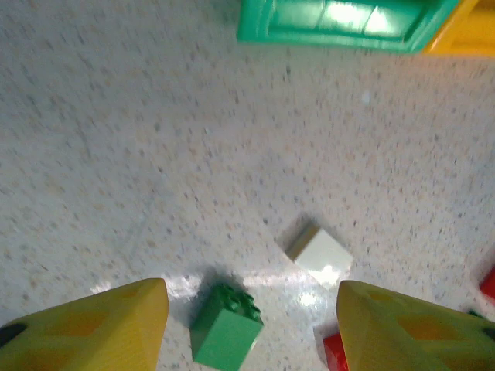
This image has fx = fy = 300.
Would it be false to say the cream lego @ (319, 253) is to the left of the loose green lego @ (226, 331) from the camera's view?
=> Yes
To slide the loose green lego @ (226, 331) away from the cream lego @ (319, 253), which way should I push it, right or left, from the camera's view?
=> Left
